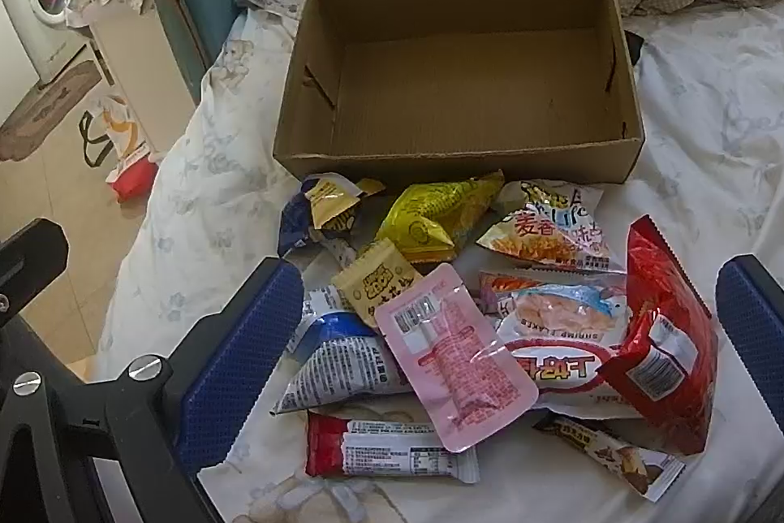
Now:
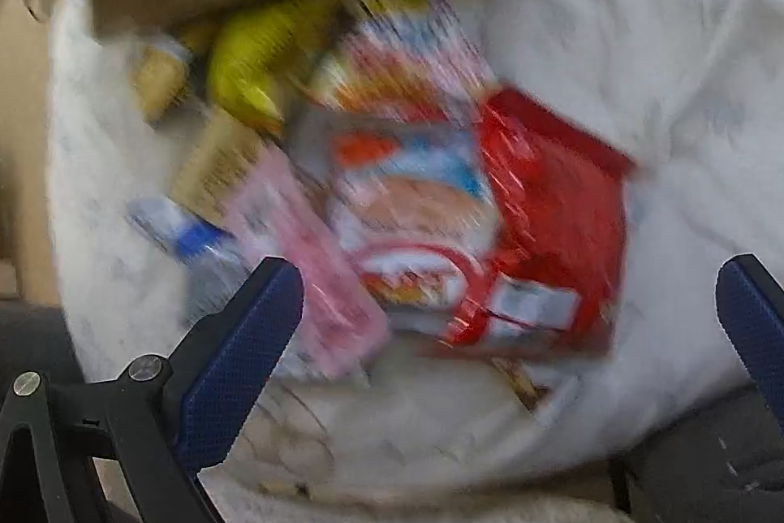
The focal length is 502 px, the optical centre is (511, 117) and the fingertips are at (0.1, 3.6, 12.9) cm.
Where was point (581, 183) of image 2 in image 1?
[690, 297]
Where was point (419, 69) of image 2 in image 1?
[565, 235]
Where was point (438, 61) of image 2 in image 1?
[577, 234]
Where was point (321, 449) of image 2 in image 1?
out of view
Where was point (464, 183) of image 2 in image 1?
[598, 304]
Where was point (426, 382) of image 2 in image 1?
[534, 484]
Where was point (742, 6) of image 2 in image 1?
[776, 211]
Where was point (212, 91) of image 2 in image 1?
[385, 224]
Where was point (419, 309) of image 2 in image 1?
[558, 387]
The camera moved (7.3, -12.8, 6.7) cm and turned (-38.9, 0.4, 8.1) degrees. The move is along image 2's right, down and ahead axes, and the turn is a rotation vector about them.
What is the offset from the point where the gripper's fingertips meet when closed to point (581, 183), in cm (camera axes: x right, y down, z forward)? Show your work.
In image 1: (690, 297)
Lens distortion: noticeable, but triangulation still works here
Without the rotation = (690, 297) rotated by (38.9, -0.4, -8.1) degrees = (687, -84)
Parallax in y = -84 - 183 = -267 px
Pixels from centre = -84 - 117 = -201 px
Depth = (focal length * move down - pixels from centre * move ahead) / parallax = (502 * (-12.8) - (-201) * 6.7) / (-267) = (-6425.6 - (-1346.7)) / (-267) = -5078.9 / (-267) = 19.0 cm
Right of the camera = (x - centre x) * depth / focal length = (581 - 511) * 19.0 / 502 = 2.6 cm
Down from the camera = (y - centre y) * depth / focal length = (183 - 117) * 19.0 / 502 = 2.5 cm
Offset = (right, down, depth) - fingertips = (2.6, 2.5, 19.0) - (0.1, 3.6, 12.9) = (2.5, -1.1, 6.1) cm
If I closed now, would that point be between the fingertips? no
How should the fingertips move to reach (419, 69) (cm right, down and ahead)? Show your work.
In image 1: (565, 235)
Lens distortion: small
Without the rotation = (565, 235) rotated by (38.9, -0.4, -8.1) degrees = (557, -133)
Parallax in y = -133 - 69 = -202 px
Pixels from centre = -133 - 117 = -250 px
Depth = (focal length * move down - pixels from centre * move ahead) / parallax = (502 * (-12.8) - (-250) * 6.7) / (-202) = (-6425.6 - (-1675)) / (-202) = -4750.6 / (-202) = 23.5 cm
Right of the camera = (x - centre x) * depth / focal length = (419 - 511) * 23.5 / 502 = -4.3 cm
Down from the camera = (y - centre y) * depth / focal length = (69 - 117) * 23.5 / 502 = -2.2 cm
Offset = (right, down, depth) - fingertips = (-4.3, -2.2, 23.5) - (0.1, 3.6, 12.9) = (-4.4, -5.8, 10.6) cm
If I closed now, would that point be between the fingertips? no
